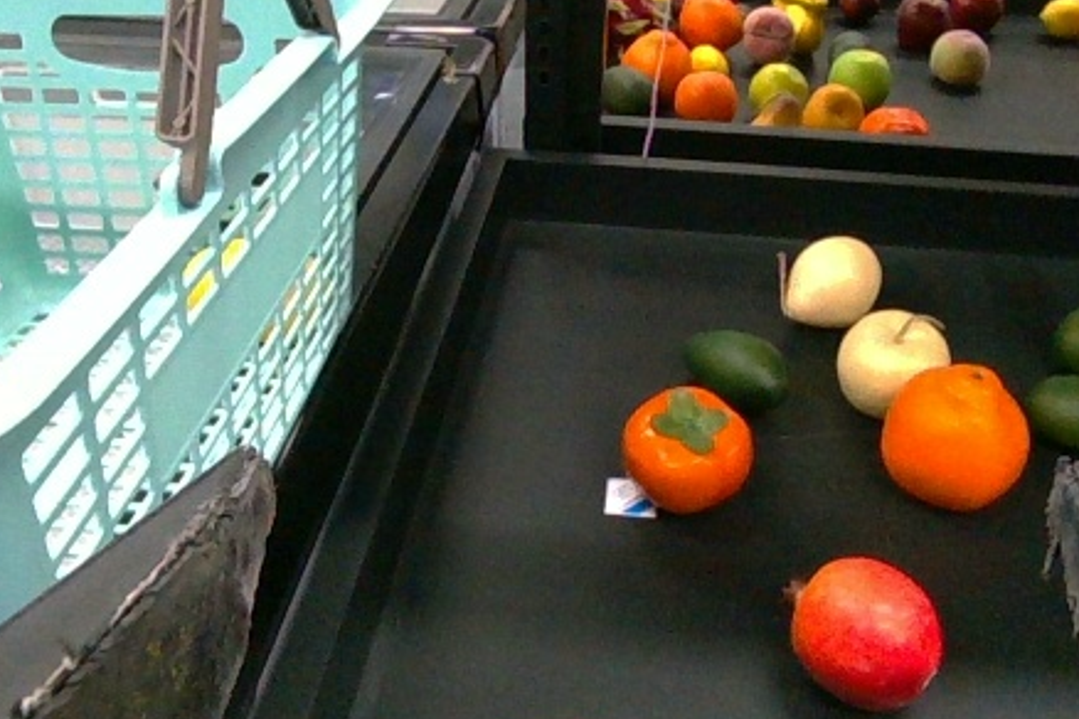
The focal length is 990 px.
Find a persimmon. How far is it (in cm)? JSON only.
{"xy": [686, 449], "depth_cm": 63.8}
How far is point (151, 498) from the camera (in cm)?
31.6
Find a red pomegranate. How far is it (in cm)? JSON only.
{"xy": [865, 634], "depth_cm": 51.3}
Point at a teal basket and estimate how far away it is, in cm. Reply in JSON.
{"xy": [82, 171], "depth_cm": 55.2}
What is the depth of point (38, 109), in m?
0.540
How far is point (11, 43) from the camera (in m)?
0.528
